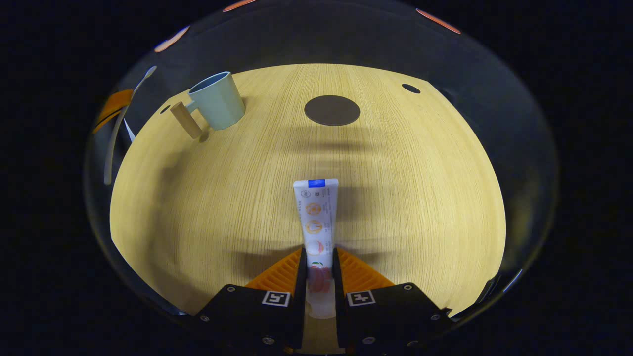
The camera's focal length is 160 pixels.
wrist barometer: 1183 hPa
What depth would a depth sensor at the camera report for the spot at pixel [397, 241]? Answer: 15.2 cm
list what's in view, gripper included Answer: White tube, pale mug, dark round disc, wood-grain table, orange and black gripper
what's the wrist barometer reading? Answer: 1183 hPa
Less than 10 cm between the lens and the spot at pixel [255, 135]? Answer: no
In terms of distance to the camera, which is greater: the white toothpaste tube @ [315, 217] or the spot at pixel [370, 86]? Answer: the spot at pixel [370, 86]
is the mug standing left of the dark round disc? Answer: Yes, the mug is to the left of the disc.
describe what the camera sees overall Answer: A fisheye view looks over a light wood-grain tabletop with dark surroundings. Two orange and black gripper fingers at the bottom are around a white printed tube. Farther back are a pale mug with a wooden-looking handle and a dark round disc.
